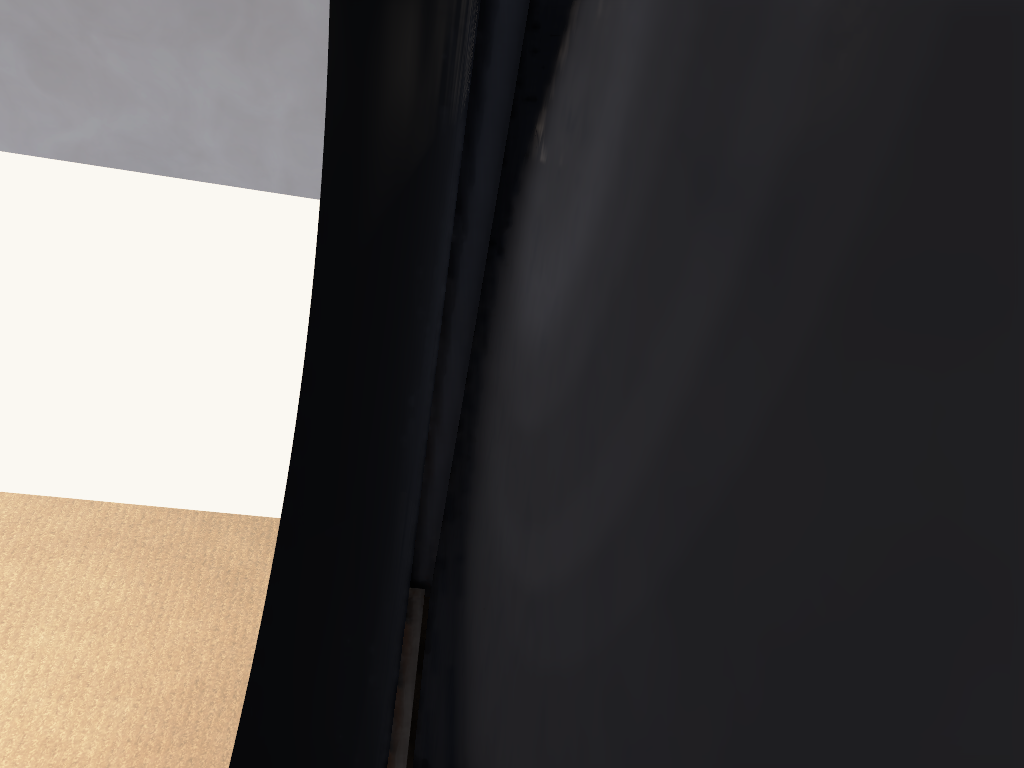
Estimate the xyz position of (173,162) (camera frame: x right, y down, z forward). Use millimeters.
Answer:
(-1929, -1262, 3649)

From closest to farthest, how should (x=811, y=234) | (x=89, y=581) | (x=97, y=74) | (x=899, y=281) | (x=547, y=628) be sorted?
(x=899, y=281) < (x=811, y=234) < (x=547, y=628) < (x=89, y=581) < (x=97, y=74)

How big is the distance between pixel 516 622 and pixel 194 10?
3.694m

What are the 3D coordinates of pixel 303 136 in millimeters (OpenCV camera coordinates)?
(-1154, -1370, 3544)

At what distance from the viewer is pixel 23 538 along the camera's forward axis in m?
2.060

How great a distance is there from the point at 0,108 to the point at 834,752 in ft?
15.159

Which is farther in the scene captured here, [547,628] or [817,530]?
[547,628]

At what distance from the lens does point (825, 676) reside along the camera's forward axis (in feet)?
0.331

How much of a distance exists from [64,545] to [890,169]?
2.536m

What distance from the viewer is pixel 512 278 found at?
0.677m

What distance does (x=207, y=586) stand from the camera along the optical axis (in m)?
2.050

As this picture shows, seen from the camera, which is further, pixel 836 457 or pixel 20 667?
pixel 20 667

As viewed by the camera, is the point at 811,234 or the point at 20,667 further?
the point at 20,667

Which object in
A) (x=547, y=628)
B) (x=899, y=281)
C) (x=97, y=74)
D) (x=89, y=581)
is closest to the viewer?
(x=899, y=281)

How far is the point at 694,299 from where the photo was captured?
0.173m

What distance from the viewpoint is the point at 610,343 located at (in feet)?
0.831

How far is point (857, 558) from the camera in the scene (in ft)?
0.318

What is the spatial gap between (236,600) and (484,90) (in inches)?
68.92

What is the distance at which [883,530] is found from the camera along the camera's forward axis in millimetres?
92

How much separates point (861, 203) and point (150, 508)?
8.260 feet

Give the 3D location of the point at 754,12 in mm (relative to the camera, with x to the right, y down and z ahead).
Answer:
(60, -91, 158)

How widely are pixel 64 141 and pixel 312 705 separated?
4529mm

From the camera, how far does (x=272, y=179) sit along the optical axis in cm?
372.0
